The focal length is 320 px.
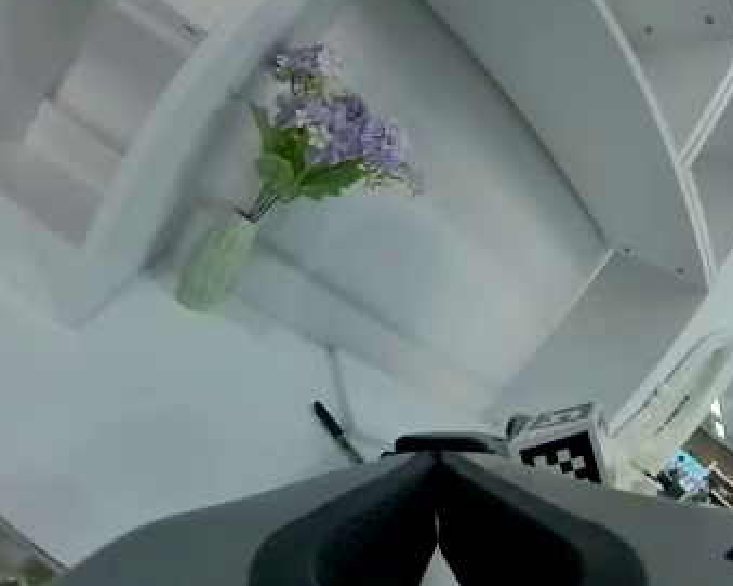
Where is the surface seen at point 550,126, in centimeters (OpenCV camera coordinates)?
(28.3, -27.2, 43.4)

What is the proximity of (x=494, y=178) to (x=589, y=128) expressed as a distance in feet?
0.58

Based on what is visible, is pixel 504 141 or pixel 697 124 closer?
pixel 697 124

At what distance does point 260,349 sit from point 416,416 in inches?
10.48

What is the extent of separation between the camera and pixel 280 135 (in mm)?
293

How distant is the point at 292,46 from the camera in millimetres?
317

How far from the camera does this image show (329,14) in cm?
32.8

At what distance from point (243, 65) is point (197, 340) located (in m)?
0.27

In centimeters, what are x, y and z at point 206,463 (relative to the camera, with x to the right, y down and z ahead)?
(-12.7, 12.9, 23.0)

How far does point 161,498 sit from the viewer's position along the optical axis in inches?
7.20

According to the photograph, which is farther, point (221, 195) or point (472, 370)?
point (472, 370)

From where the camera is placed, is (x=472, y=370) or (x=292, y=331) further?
(x=472, y=370)

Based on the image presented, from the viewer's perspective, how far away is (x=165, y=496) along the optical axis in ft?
0.61

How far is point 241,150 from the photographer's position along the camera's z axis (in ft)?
1.40

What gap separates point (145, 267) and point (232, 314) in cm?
12.5

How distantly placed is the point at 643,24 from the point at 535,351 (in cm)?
72.8

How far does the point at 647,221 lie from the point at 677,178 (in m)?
0.15

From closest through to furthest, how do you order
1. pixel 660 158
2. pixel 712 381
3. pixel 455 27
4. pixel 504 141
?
pixel 660 158 → pixel 455 27 → pixel 504 141 → pixel 712 381

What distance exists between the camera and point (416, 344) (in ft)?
1.96

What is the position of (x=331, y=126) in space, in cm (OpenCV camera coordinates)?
(-3.4, -14.7, 27.5)

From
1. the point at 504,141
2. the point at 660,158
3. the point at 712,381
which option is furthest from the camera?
the point at 712,381

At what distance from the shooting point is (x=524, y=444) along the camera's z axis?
20.2 centimetres

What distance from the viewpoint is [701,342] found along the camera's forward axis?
0.91 meters
